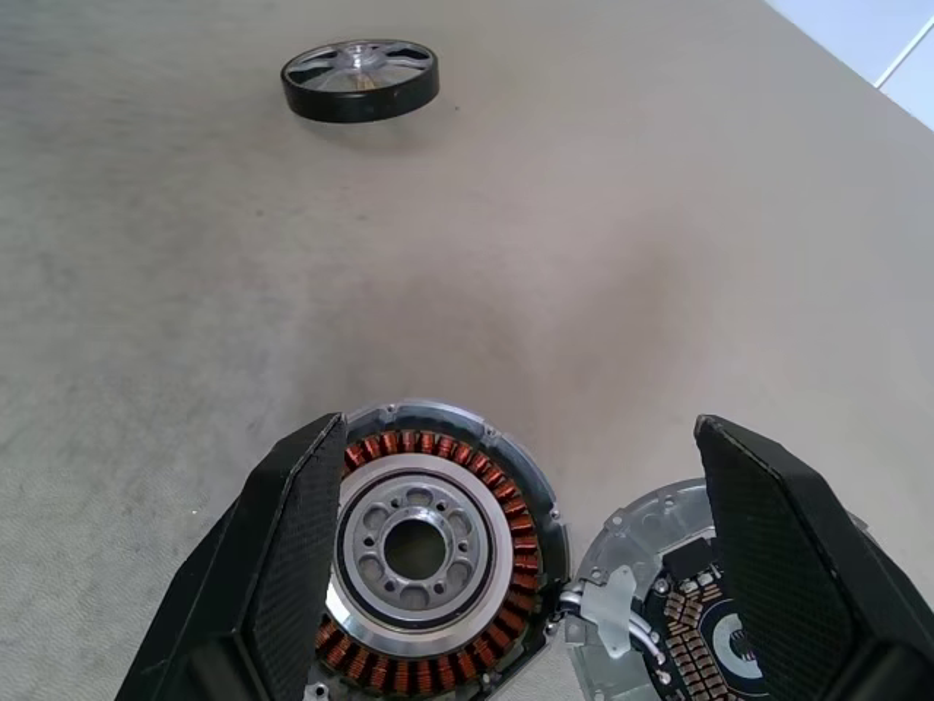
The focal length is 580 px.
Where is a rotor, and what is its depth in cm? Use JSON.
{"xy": [361, 81], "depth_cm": 29.7}
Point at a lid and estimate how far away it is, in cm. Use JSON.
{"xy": [686, 615], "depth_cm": 15.1}
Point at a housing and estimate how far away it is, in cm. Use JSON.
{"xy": [425, 561], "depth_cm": 16.4}
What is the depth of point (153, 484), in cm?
18.3
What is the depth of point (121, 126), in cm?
27.7
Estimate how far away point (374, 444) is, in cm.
17.8
